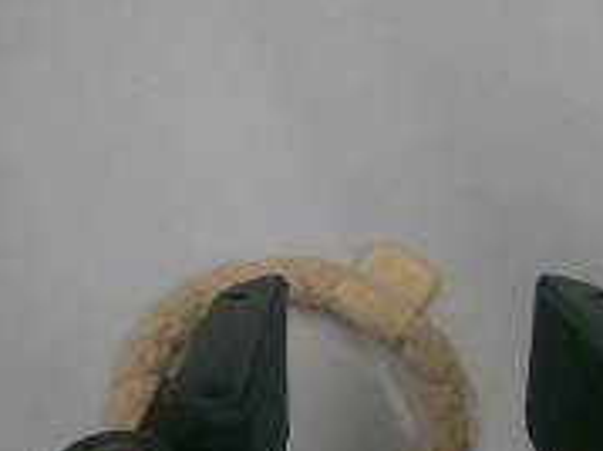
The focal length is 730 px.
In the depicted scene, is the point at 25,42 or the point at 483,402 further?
the point at 25,42

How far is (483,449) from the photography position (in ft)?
0.399

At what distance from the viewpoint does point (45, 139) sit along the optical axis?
0.484 feet

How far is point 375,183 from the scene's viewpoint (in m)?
0.142

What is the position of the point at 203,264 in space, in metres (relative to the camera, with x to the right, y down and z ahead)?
(-0.018, 0.007, 0.136)

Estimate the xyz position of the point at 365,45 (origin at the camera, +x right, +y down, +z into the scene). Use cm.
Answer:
(1.3, -3.7, 15.5)

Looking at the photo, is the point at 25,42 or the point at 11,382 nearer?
the point at 11,382

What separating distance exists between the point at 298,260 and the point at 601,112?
70 mm

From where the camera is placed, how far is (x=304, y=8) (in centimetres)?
15.9

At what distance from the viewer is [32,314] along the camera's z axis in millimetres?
133

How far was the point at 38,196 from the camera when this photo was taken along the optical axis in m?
0.143

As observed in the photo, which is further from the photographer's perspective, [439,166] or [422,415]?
[439,166]

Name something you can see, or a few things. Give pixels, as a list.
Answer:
- braided ring (436, 402)

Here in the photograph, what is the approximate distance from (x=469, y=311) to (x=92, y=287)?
69 mm

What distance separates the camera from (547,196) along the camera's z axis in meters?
0.140

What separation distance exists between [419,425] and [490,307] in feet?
0.084

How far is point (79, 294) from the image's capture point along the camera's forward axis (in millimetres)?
135

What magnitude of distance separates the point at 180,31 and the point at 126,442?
0.108 meters
